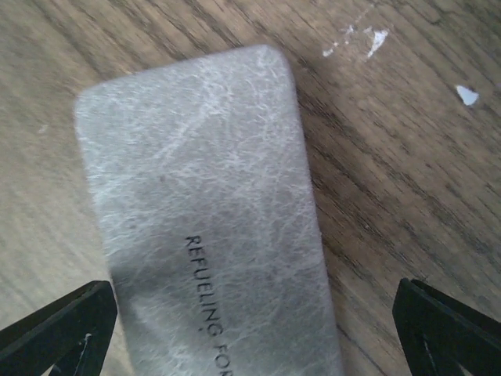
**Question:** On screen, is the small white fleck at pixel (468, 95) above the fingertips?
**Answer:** Yes.

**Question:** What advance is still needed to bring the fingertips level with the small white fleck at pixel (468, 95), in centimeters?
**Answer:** 4.0 cm forward.

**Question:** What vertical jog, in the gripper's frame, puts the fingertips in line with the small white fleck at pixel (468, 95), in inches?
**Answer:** Go 2.2 in up.

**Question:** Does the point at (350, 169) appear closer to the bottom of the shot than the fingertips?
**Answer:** No.

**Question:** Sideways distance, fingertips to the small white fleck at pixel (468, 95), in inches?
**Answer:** Around 3.0 in to the right.

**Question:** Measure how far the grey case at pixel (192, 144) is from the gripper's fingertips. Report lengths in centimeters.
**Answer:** Roughly 5.1 cm.

